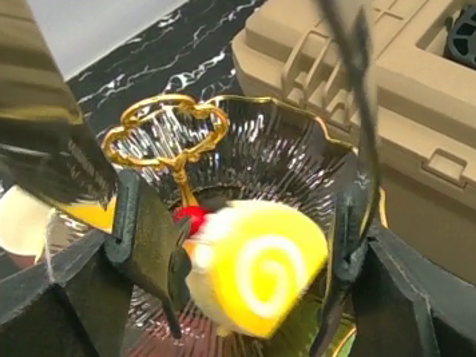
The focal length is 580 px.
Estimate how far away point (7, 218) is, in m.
0.480
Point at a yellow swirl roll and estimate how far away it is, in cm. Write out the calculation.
Position in the image: (270, 264)
Endpoints: (208, 315), (292, 208)
Size in pixels = sqrt((292 - 208)^2 + (315 - 208)^2) = 136 px
Real size: about 6.0 cm
Distance = focal length * real size / size in pixels = 580 * 6.0 / 136 = 25.6 cm
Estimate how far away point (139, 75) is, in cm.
72.9
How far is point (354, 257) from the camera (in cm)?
11.9
